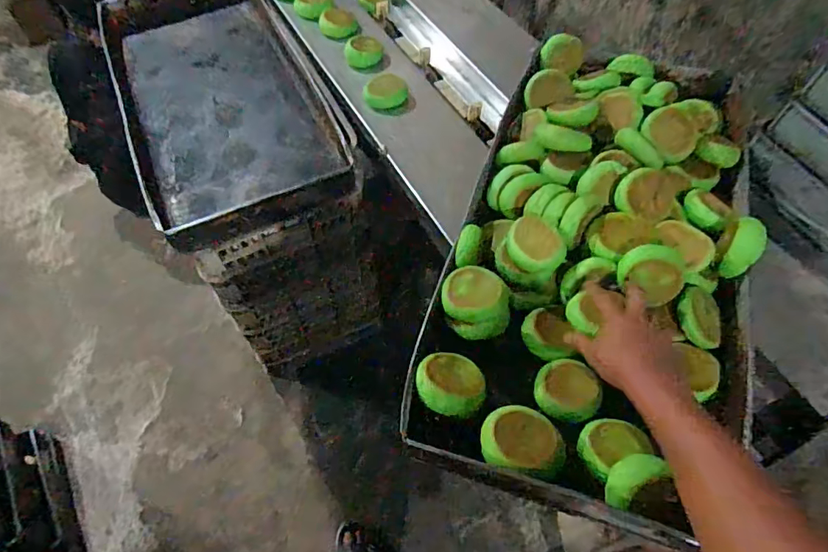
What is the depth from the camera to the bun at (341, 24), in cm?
112.2
